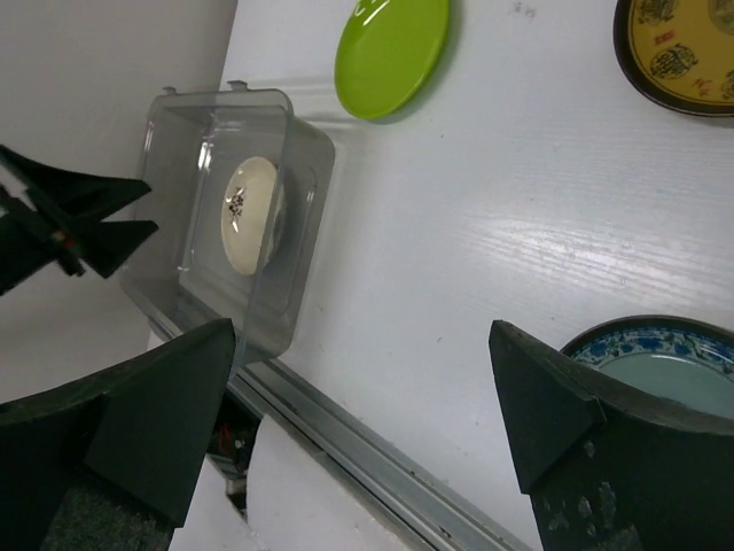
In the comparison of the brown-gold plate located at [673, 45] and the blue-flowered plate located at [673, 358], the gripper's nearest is the blue-flowered plate.
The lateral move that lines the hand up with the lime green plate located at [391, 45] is 1.8 centimeters right.
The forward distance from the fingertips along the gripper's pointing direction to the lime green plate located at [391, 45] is 38.4 centimeters.
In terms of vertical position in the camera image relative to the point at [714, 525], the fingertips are further up.
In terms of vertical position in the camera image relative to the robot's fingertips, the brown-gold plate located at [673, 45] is further up.
